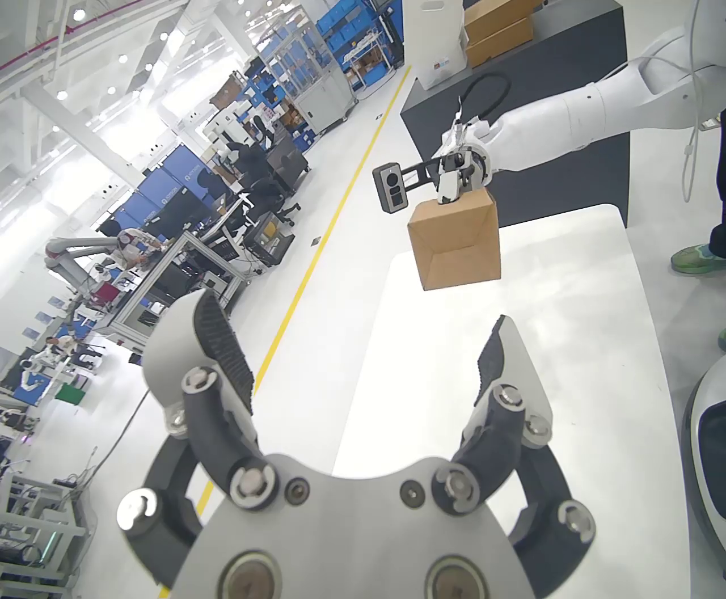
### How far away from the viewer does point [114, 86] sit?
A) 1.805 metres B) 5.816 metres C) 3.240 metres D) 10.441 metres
B) 5.816 metres

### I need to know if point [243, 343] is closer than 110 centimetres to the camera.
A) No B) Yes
A) No

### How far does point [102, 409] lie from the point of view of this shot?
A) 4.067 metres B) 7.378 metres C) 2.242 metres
A) 4.067 metres

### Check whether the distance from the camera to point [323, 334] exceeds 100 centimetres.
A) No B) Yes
B) Yes

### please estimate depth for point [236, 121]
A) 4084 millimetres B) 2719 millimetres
A) 4084 millimetres

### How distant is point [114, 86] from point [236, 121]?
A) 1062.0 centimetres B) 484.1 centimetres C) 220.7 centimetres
B) 484.1 centimetres

